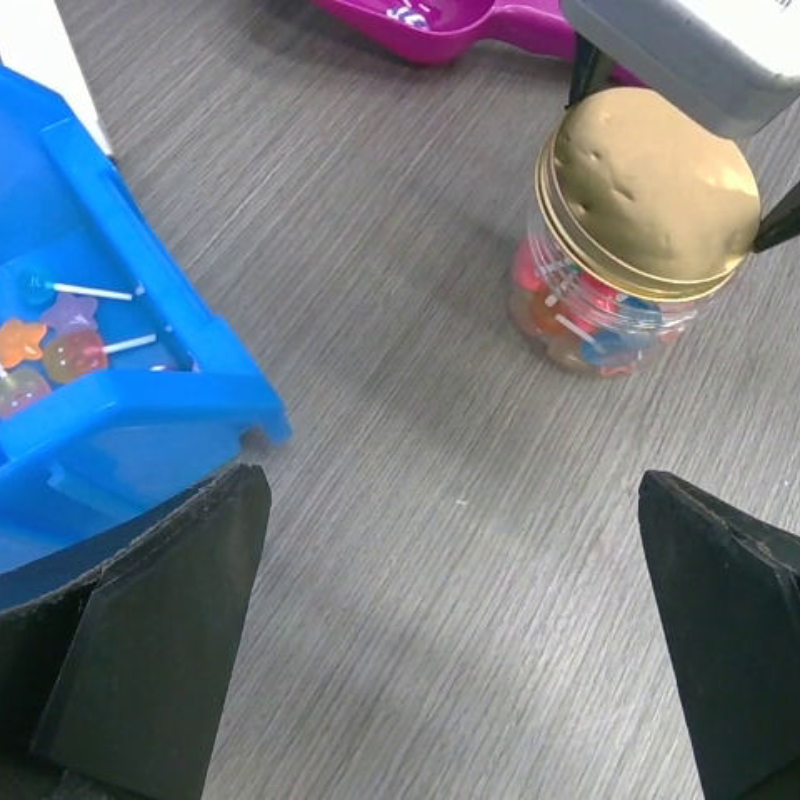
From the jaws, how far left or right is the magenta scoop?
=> Left by 14 millimetres
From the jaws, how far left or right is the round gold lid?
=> Right by 66 millimetres
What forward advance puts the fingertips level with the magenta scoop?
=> Approximately 246 millimetres
